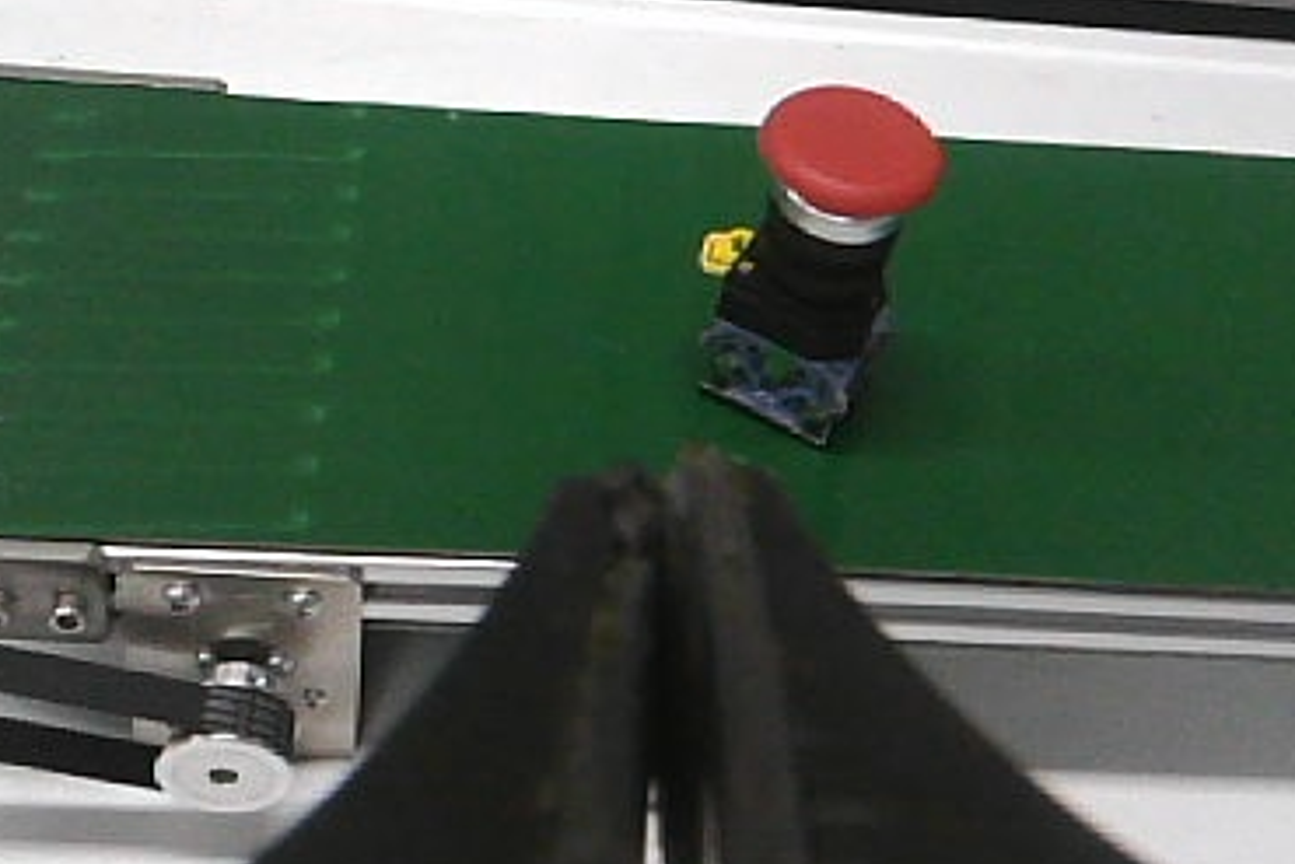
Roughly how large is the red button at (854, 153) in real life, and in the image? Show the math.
Actual span ≈ 3.7 cm
Opposite edges: (763, 123), (936, 180)
Span in pixels = sqrt((936 - 763)^2 + (180 - 123)^2) = 182 px
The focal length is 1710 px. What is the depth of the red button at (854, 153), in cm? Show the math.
Depth = focal length * actual span / span in pixels = 1710 * 3.7 / 182 = 34.8 cm
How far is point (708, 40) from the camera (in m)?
0.620
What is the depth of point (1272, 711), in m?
0.429
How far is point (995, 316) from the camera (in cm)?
42.4
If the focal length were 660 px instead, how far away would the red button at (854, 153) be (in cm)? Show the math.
Depth = focal length * actual span / span in pixels = 660 * 3.7 / 182 = 13.4 cm
